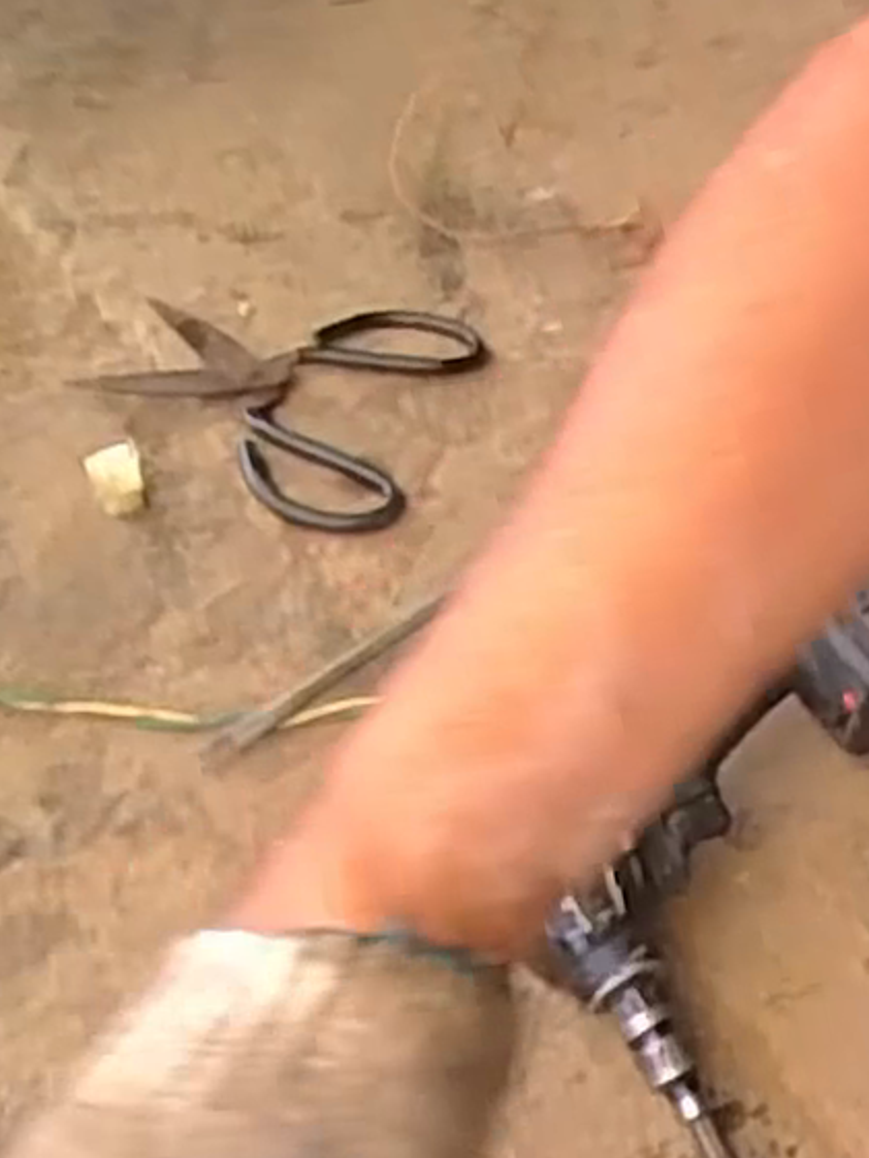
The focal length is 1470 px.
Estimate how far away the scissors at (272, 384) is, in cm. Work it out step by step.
Opposite edges: (96, 376), (461, 373)
Actual span across the view ≈ 18.3 cm
Span in pixels = √((461 - 96)² + (376 - 373)²) = 365 px
Distance from the camera = focal length · actual span / span in pixels = 1470 · 18.3 / 365 = 73.7 cm
